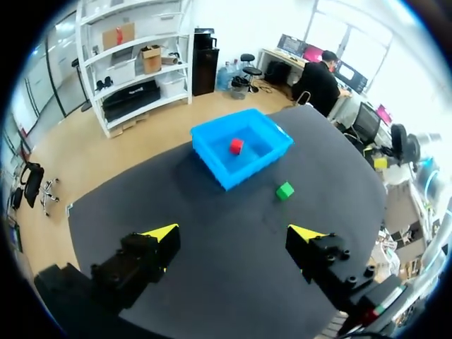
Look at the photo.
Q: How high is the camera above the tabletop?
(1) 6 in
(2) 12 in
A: 2
